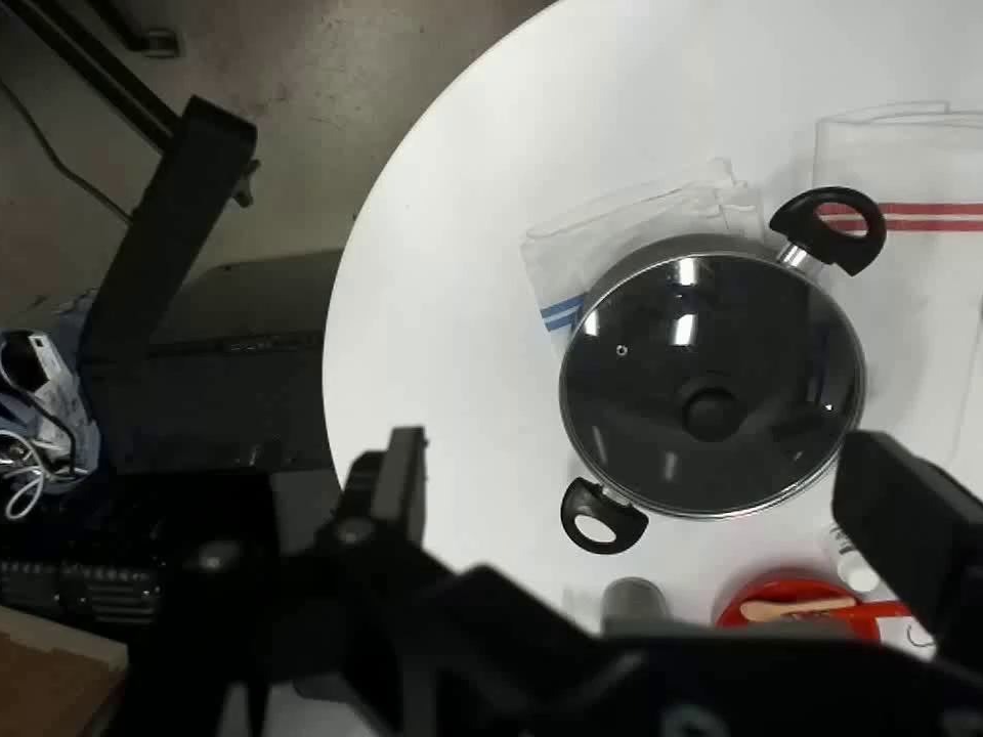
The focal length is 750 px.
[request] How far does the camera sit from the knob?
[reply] 59.4 centimetres.
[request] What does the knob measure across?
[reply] 4.4 centimetres.
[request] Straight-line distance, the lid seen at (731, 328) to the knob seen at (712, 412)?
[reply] 7.6 centimetres.
